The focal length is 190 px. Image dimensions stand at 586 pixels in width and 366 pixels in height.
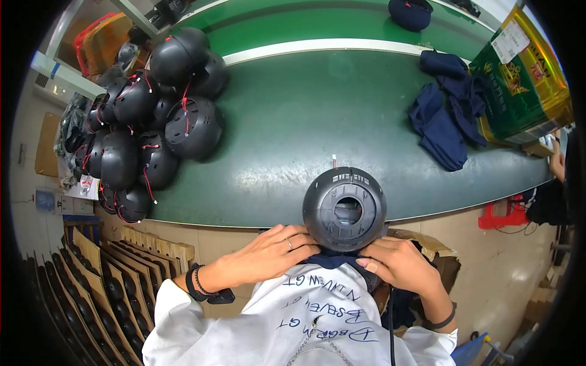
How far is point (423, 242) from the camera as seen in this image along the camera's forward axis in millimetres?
599

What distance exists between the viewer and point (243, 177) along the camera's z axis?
1.202 feet

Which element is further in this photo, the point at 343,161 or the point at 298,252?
the point at 343,161

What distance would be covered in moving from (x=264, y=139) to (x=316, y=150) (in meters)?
0.106

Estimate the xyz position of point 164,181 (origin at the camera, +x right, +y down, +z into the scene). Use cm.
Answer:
(-31.1, 1.4, 36.8)

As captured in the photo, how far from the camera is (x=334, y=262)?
0.297m

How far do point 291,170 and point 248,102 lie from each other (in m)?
0.181

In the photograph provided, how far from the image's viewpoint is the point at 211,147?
37.0 cm

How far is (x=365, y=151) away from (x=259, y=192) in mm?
219

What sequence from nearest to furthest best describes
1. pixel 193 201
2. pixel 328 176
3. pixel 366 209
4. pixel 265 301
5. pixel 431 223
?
pixel 366 209, pixel 328 176, pixel 265 301, pixel 193 201, pixel 431 223

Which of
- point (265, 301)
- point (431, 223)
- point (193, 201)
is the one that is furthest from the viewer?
point (431, 223)

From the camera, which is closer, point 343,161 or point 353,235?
point 353,235

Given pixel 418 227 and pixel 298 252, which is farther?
pixel 418 227

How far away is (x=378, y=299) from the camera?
20.78 inches

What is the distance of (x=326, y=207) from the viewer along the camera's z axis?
0.833 feet

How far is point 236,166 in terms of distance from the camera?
1.224ft

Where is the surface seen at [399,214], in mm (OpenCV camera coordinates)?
(202, 75, 319)

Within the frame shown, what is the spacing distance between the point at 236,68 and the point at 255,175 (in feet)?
0.884

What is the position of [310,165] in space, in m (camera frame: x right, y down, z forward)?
(0.029, -0.020, 0.349)

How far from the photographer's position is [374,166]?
1.093 feet

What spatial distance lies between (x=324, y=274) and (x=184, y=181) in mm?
395

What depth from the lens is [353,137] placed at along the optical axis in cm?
34.5

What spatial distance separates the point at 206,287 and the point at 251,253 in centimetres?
12.0
